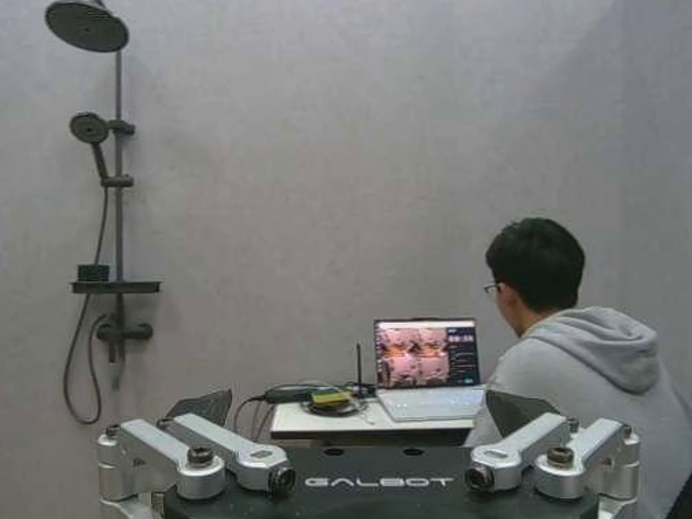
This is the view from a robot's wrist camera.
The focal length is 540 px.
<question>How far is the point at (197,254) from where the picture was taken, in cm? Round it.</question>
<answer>194</answer>
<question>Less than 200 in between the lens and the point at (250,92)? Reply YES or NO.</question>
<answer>YES</answer>
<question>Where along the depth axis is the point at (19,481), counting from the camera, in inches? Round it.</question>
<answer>75</answer>
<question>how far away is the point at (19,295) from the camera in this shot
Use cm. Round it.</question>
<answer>190</answer>
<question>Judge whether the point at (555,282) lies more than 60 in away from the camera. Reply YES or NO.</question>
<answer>NO</answer>
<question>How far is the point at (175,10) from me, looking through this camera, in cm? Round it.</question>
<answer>194</answer>
